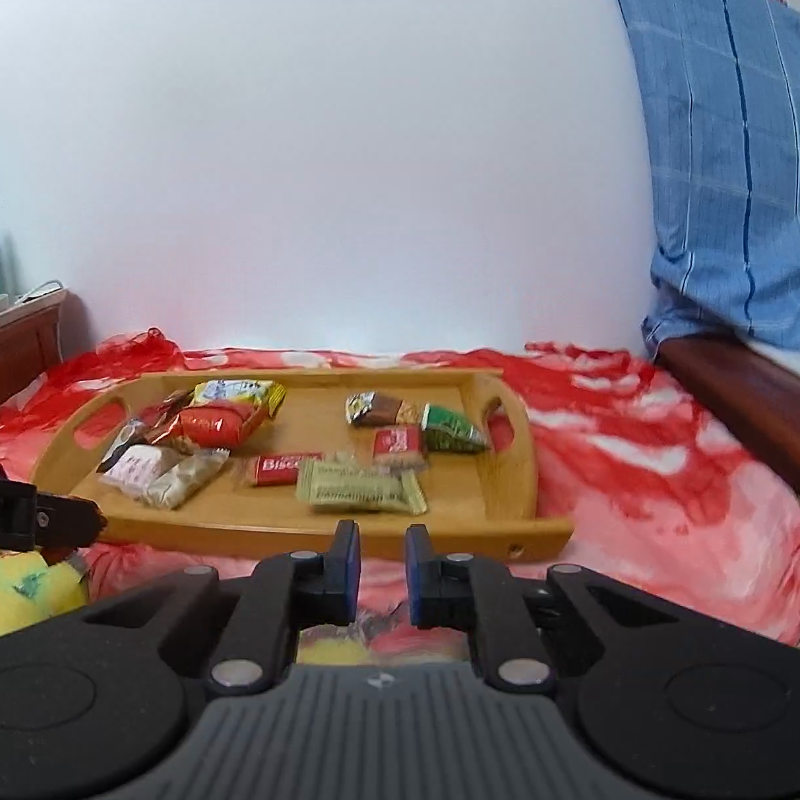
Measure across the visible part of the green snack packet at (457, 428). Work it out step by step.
Physical span ~ 4.3 cm
Edges: (421, 427), (479, 430)
Apparent span = sqrt((479 - 421)**2 + (430 - 427)**2) = 58 px
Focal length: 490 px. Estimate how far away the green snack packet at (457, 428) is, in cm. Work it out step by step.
Depth = focal length * physical span / apparent span = 490 * 4.3 / 58 = 36.3 cm
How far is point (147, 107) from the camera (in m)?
0.599
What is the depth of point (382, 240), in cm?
67.2
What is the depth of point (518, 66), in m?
0.547
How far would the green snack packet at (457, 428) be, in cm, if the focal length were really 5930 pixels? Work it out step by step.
Depth = focal length * physical span / apparent span = 5930 * 4.3 / 58 = 439.6 cm
